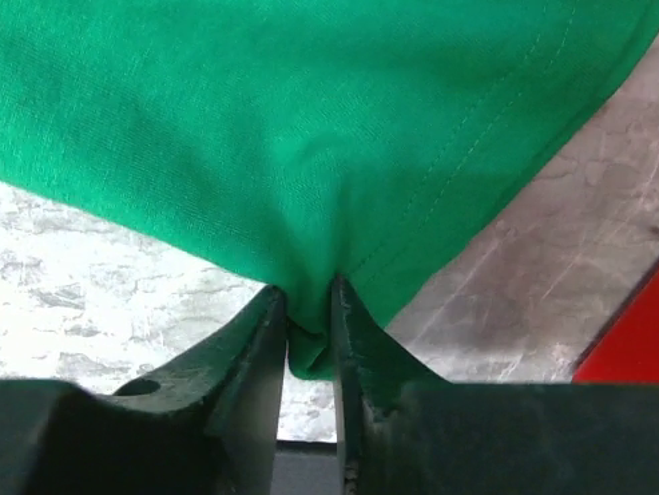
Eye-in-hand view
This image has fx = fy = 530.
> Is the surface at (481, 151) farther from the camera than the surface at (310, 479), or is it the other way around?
The surface at (310, 479).
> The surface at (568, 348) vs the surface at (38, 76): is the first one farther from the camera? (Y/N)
Y.
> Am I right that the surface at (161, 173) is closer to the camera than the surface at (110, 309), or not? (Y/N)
Y.
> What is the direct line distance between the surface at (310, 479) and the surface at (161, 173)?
Around 12.6 centimeters.
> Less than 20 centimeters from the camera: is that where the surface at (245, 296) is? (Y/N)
Y.
